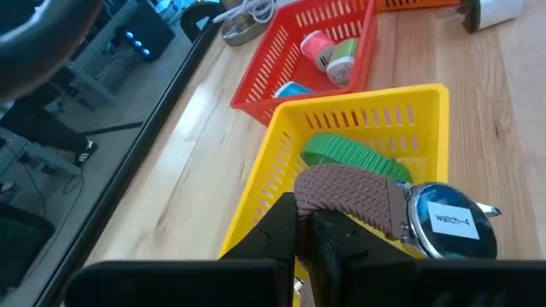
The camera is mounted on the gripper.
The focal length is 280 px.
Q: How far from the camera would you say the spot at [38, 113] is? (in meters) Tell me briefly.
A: Looks like 2.40 m.
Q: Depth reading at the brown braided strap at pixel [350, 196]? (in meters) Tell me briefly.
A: It's roughly 0.09 m from the lens.
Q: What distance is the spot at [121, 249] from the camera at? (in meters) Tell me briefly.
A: The depth is 0.30 m.
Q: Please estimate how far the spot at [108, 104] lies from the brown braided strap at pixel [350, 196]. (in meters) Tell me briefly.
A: Looks like 3.72 m.
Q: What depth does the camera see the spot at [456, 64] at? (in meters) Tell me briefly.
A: Maybe 0.22 m.
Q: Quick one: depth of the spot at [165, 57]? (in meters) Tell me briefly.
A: Close to 3.16 m.
